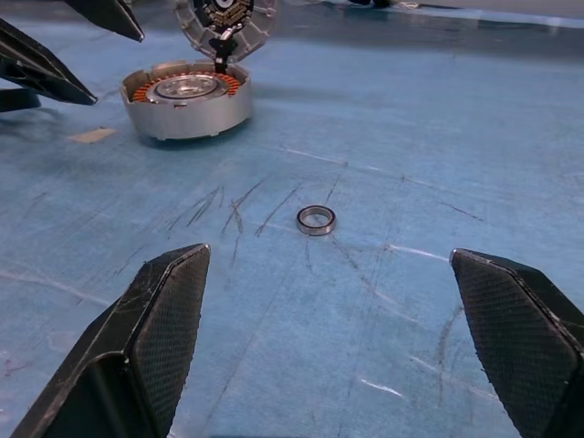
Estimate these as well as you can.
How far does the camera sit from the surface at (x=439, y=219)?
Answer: 18.6 cm or so.
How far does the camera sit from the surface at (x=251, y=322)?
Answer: 14.2 cm or so.
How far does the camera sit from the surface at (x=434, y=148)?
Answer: 24.0 cm or so.
